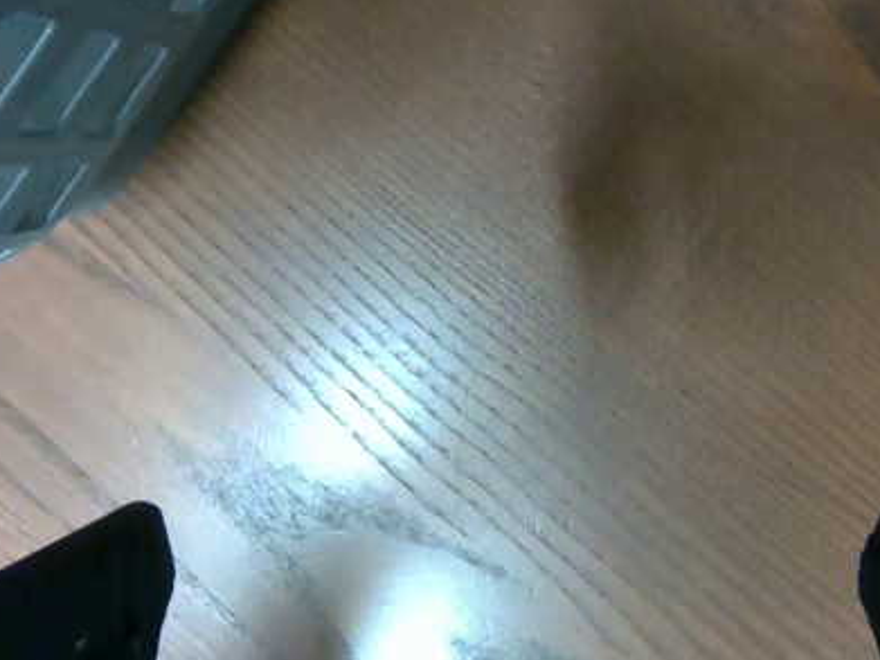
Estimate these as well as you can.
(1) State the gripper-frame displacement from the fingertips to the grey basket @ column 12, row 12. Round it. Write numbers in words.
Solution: Left: nine centimetres, up: six centimetres and forward: six centimetres
